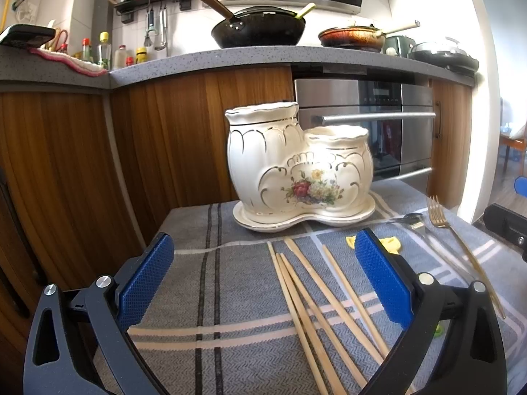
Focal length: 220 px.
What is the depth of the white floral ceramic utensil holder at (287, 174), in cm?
25.1
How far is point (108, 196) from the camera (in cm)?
41.2
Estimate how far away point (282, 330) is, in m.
0.14
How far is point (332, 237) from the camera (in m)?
0.25
